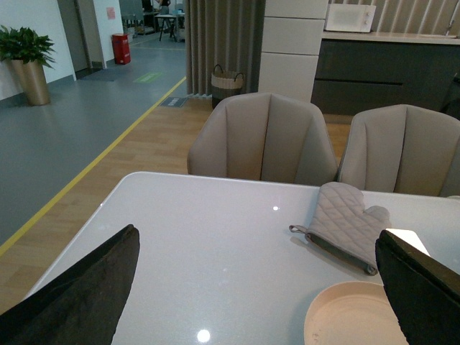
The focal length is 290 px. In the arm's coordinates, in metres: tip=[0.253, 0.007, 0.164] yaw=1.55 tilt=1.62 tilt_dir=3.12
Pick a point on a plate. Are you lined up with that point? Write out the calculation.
Plate: at (350, 313)
Going straight down, the gripper lands: below the image
Offset right in the image ≈ 0.190 m
Offset up in the image ≈ 0.214 m
Image right, in the arm's axes = (cos(yaw), sin(yaw)) = (cos(1.55), sin(1.55)) = (0.021, 1.000)
Image up, in the arm's axes = (-sin(yaw), cos(yaw)) = (-1.000, 0.021)
Move = offset right · image right + offset up · image up = 0.190 · (0.021, 1.000) + 0.214 · (-1.000, 0.021) = (-0.210, 0.194) m
Target = tip + move = (0.253, 0.007) + (-0.210, 0.194) = (0.043, 0.201) m
Length of the move = √((-0.210)² + 0.194²) = 0.286 m
Lined up (within 0.02 m)? 0.286 ≥ 0.02, so no
